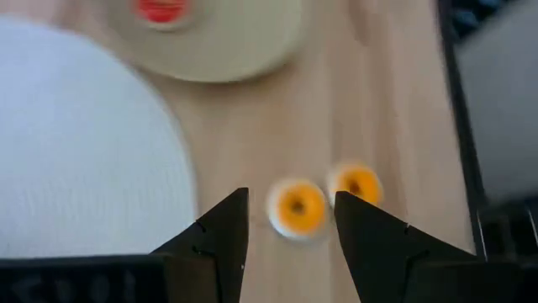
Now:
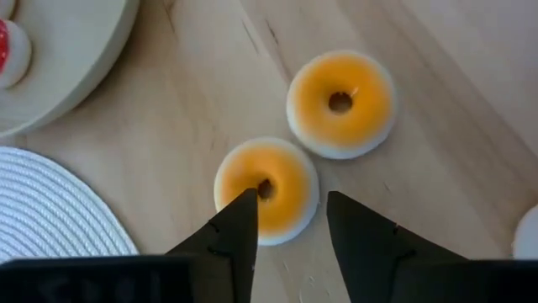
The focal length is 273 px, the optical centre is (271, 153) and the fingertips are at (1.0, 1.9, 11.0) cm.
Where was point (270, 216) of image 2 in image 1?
[297, 222]
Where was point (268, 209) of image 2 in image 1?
[296, 218]
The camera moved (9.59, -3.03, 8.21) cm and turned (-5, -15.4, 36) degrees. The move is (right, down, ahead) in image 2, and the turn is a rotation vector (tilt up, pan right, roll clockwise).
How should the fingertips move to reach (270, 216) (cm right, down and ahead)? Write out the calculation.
Same point in image 1: (297, 222)
Lens distortion: small
Without the rotation = (297, 222) rotated by (5, 15.4, -36) degrees = (401, 150)
Shift in x = 401 - 270 = 131 px
Pixels from centre = 401 - 271 = 130 px
Depth = (focal length * move right - pixels from centre * move ahead) / shift = (273 * 9.59 - 130 * 8.21) / 131 = (2618.07 - 1067.3) / 131 = 1550.77 / 131 = 11.8 cm
Right of the camera = (x - centre x) * depth / focal length = (270 - 271) * 11.8 / 273 = 0.0 cm
Down from the camera = (y - centre y) * depth / focal length = (216 - 153) * 11.8 / 273 = 2.7 cm
From the fingertips = (right, down, depth) - fingertips = (0.0, 2.7, 11.8) - (1.0, 1.9, 11.0) = (-1.0, 0.8, 0.8) cm
Between the fingers? maybe
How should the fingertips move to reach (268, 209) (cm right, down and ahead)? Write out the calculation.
Same point in image 1: (296, 218)
Lens distortion: small
Without the rotation = (296, 218) rotated by (5, 15.4, -36) degrees = (397, 147)
Shift in x = 397 - 268 = 129 px
Pixels from centre = 397 - 271 = 126 px
Depth = (focal length * move right - pixels from centre * move ahead) / shift = (273 * 9.59 - 126 * 8.21) / 129 = (2618.07 - 1034.46) / 129 = 1583.61 / 129 = 12.3 cm
Right of the camera = (x - centre x) * depth / focal length = (268 - 271) * 12.3 / 273 = -0.1 cm
Down from the camera = (y - centre y) * depth / focal length = (209 - 153) * 12.3 / 273 = 2.5 cm
From the fingertips = (right, down, depth) - fingertips = (-0.1, 2.5, 12.3) - (1.0, 1.9, 11.0) = (-1.1, 0.6, 1.3) cm
Between the fingers? maybe
